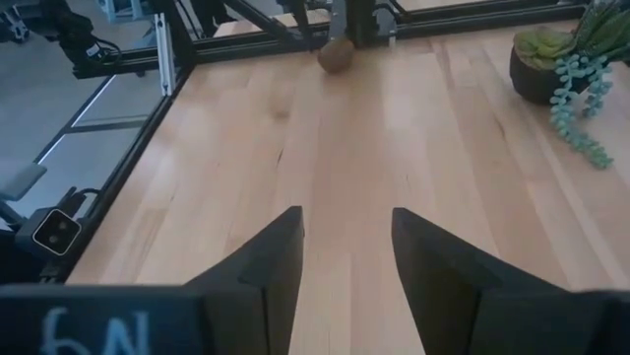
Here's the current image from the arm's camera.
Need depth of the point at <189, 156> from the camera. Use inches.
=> 18 inches
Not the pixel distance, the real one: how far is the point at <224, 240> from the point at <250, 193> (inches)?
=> 3 inches
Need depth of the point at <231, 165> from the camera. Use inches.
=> 17 inches
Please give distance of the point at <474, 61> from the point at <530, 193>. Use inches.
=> 10 inches
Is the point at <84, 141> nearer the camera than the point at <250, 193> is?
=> no
